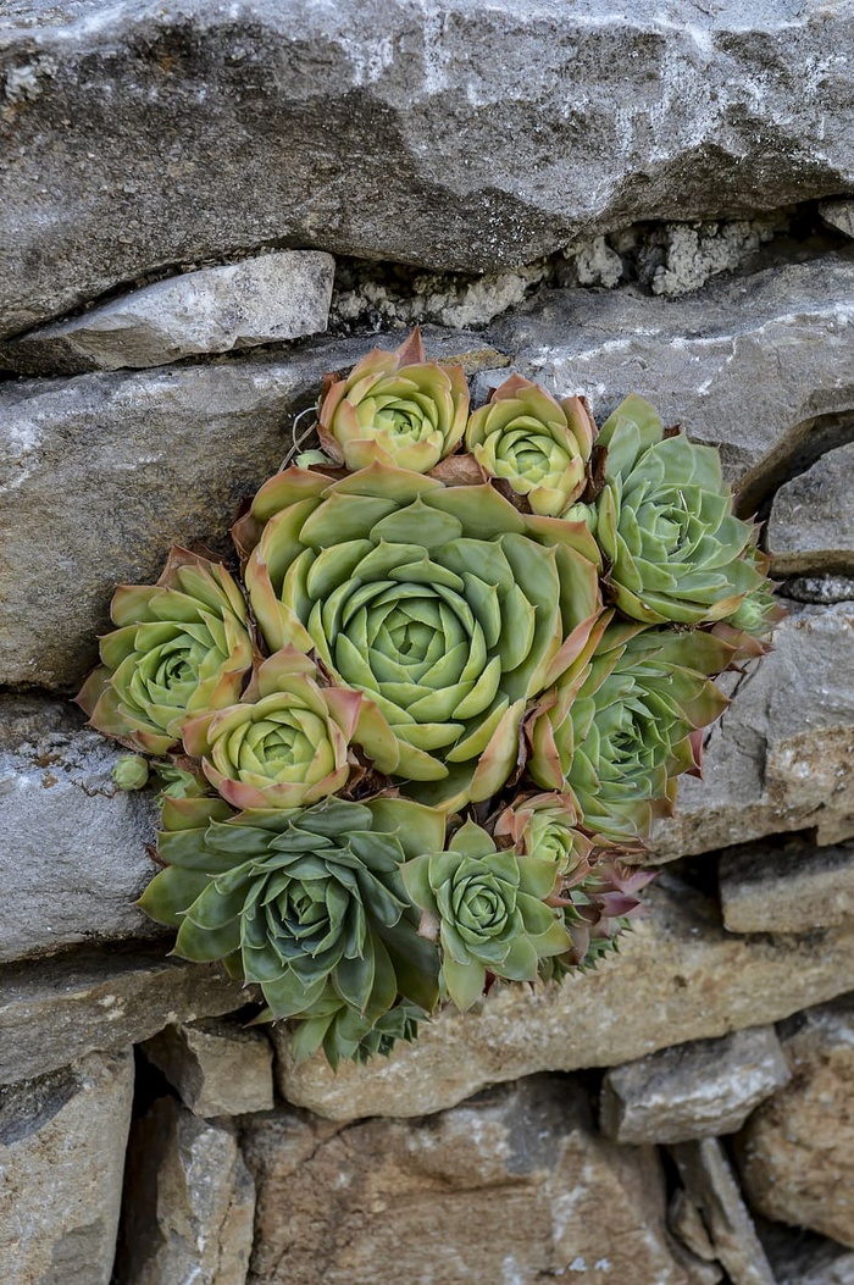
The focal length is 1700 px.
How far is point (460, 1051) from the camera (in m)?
0.54
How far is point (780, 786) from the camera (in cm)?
51.5
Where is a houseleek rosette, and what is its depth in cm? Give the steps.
Location: (422, 613)
Opposite edges: (264, 487), (531, 698)
Span in pixels = √((531 − 264)² + (698 − 487)²) = 340 px
Actual span ≈ 8.1 cm
Distance from the camera = focal length × actual span / span in pixels = 1700 × 8.1 / 340 = 40.5 cm
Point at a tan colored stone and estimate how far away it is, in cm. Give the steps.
Location: (215, 1067)
Opposite edges: (145, 1041), (271, 1089)
Span in pixels = √((271 − 145)² + (1089 − 1041)²) = 135 px
Actual span ≈ 4.1 cm
Distance from the camera = focal length × actual span / span in pixels = 1700 × 4.1 / 135 = 51.6 cm
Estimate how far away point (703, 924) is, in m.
0.56
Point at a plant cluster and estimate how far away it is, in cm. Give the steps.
Location: (428, 697)
Opposite edges: (227, 964), (649, 409)
Span in pixels = √((649 − 227)² + (964 − 409)²) = 697 px
Actual span ≈ 16.8 cm
Distance from the camera = focal length × actual span / span in pixels = 1700 × 16.8 / 697 = 41.0 cm
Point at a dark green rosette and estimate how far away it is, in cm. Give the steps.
Location: (301, 903)
Opposite edges: (159, 849), (436, 952)
Span in pixels = √((436 − 159)² + (952 − 849)²) = 296 px
Actual span ≈ 7.1 cm
Distance from the camera = focal length × actual span / span in pixels = 1700 × 7.1 / 296 = 40.8 cm
